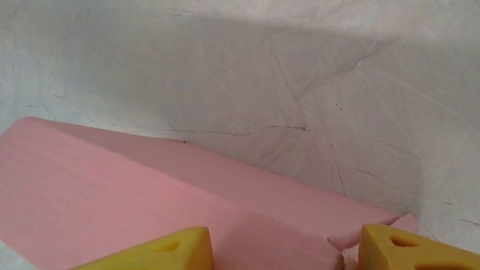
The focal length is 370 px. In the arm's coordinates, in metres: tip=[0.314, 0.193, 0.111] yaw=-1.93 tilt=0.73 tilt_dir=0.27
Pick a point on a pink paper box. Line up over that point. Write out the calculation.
Pink paper box: pixel (74, 195)
Spot straight below the gripper: (284, 246)
Error right in the image ≈ -0.078 m
Error up in the image ≈ 0.010 m
Image right, in the arm's axes = (cos(yaw), sin(yaw)) = (cos(-1.93), sin(-1.93)) = (-0.352, -0.936)
Image up, in the arm's axes = (-sin(yaw), cos(yaw)) = (0.936, -0.352)
Move = error right × image right + error up × image up = -0.078 × (-0.352, -0.936) + 0.010 × (0.936, -0.352) = (0.037, 0.069) m
Goal = tip + move = (0.314, 0.193) + (0.037, 0.069) = (0.351, 0.262) m
Distance to move = √(0.037² + 0.069²) = 0.078 m
Lined up to begin with (within 0.02 m)? 0.078 ≥ 0.02, so no
